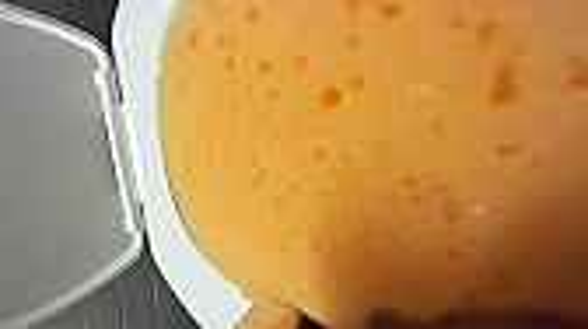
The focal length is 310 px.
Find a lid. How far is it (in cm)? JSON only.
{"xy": [71, 204], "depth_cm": 37.8}
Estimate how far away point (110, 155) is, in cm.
38.0
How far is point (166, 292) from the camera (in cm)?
79.1
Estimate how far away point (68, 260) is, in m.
0.377
